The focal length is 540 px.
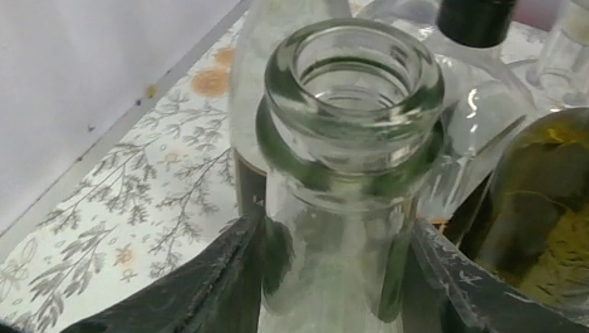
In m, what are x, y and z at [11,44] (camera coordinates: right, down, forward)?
(-0.186, -0.081, 0.375)

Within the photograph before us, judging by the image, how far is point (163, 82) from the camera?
0.527 m

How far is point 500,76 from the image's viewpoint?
0.222 m

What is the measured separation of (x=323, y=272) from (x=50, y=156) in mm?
382

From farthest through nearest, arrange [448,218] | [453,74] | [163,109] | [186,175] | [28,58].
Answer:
[163,109] > [186,175] > [28,58] > [448,218] > [453,74]

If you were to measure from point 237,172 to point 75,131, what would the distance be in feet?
0.640

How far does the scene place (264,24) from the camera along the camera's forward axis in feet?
0.863

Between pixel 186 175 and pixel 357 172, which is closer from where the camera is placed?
pixel 357 172

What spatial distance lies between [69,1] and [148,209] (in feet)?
0.534

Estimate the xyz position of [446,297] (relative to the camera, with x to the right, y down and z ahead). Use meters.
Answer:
(0.025, 0.022, 0.087)

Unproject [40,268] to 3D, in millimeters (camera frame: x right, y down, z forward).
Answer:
(-178, 72, 399)

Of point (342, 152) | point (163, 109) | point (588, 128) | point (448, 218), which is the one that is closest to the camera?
point (342, 152)

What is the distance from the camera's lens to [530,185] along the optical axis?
0.206 m

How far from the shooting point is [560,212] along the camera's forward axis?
7.74 inches

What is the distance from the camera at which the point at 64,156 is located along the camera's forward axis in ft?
1.517

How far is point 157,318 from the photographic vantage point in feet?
0.265

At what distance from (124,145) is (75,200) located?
0.209ft

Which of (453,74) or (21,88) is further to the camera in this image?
(21,88)

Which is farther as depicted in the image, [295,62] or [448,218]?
[448,218]

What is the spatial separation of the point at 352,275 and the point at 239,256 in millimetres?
30

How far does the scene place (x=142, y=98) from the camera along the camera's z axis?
1.677 ft

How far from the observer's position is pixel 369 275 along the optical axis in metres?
0.126

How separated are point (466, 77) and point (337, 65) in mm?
128
